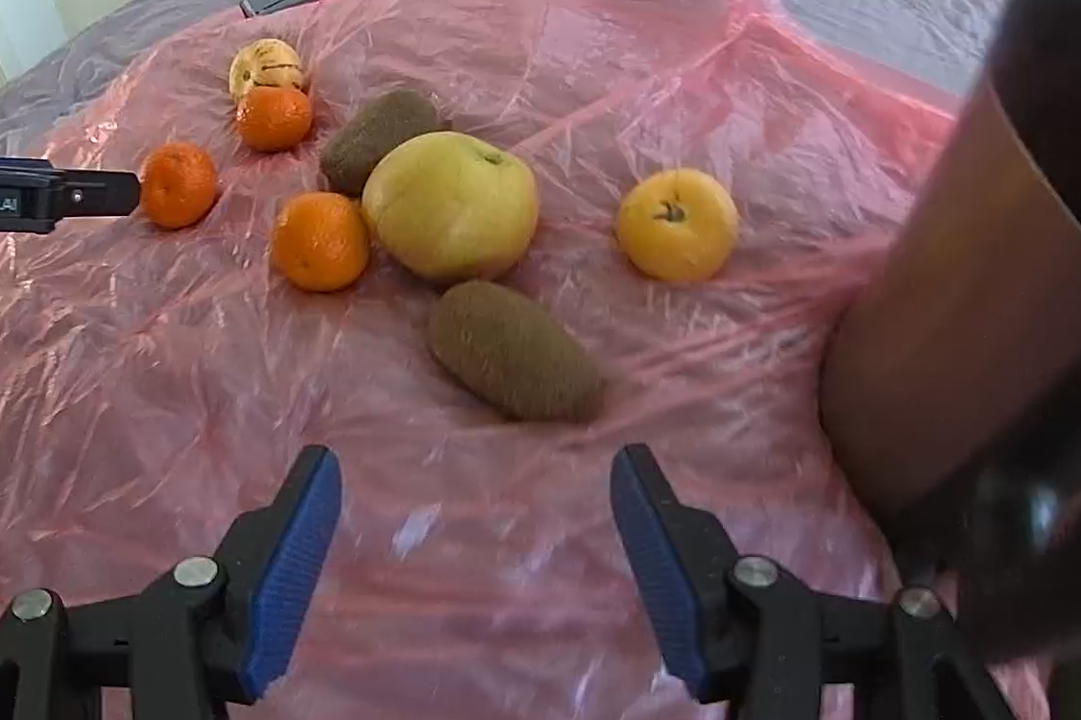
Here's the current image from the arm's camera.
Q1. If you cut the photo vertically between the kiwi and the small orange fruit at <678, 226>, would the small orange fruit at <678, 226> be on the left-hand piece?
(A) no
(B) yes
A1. (A) no

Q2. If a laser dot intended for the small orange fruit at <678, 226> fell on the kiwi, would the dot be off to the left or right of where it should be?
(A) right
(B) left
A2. (B) left

